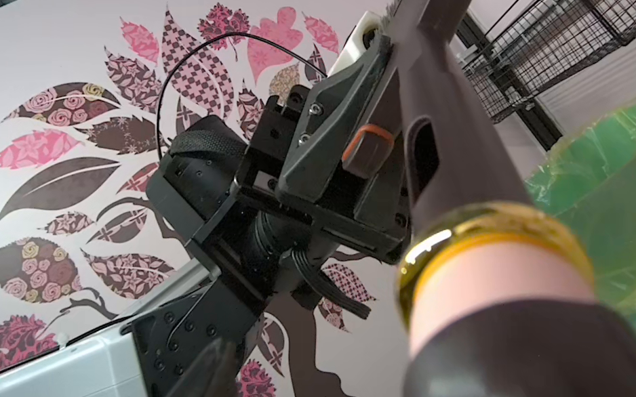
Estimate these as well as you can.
Question: How far is the spot at (417, 230) away from the spot at (215, 230)? Answer in mm. Roughly is fine.
Answer: about 257mm

Question: Please determine how far apart the spot at (69, 378) and the spot at (137, 172) are. Answer in mm. Roughly is fine.
Answer: about 452mm

Question: how about the spot at (297, 81), is it farther than 1700mm from the camera
Write 1 for yes and 0 for no.
Answer: 0

Question: Need depth of the spot at (89, 141) from the camera. Answer in mm. Roughly is fine.
Answer: about 721mm

